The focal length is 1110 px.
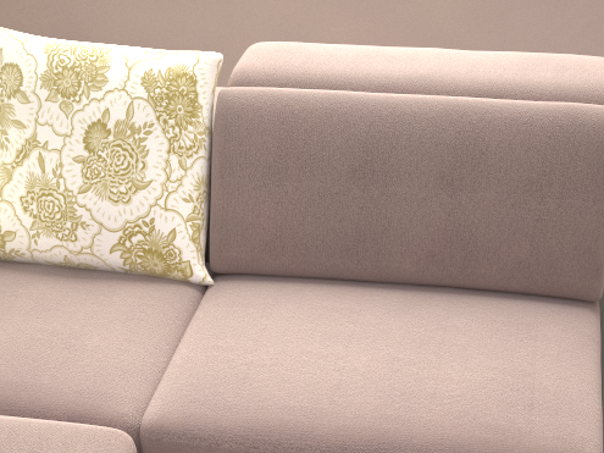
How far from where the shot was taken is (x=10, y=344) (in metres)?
2.08

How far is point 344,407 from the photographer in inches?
74.2

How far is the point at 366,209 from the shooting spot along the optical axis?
225cm

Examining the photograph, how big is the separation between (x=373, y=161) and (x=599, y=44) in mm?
1672

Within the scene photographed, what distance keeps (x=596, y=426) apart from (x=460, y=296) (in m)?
0.46

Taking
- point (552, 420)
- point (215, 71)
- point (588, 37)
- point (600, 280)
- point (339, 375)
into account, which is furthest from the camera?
point (588, 37)

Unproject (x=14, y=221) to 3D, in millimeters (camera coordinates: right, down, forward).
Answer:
(-574, -7, 2332)

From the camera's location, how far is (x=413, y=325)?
211 cm

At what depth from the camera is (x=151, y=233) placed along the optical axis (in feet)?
7.51

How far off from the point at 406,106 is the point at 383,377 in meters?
0.57

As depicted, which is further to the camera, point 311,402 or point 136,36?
point 136,36

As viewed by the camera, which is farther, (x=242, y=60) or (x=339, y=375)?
(x=242, y=60)

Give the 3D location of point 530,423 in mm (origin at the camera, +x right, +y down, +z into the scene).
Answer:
(380, 312, 1838)

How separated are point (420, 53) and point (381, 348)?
0.71 m

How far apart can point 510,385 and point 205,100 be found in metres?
0.85

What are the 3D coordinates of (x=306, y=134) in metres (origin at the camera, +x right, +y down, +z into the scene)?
(0.01, -0.17, 2.29)

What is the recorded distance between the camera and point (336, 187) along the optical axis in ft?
7.43

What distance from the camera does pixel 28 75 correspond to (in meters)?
2.37

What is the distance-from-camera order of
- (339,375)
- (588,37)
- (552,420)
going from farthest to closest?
(588,37) → (339,375) → (552,420)

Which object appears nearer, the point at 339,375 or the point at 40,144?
the point at 339,375

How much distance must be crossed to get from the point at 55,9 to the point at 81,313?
79.2 inches

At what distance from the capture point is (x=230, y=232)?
2.30 m

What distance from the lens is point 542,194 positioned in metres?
2.20
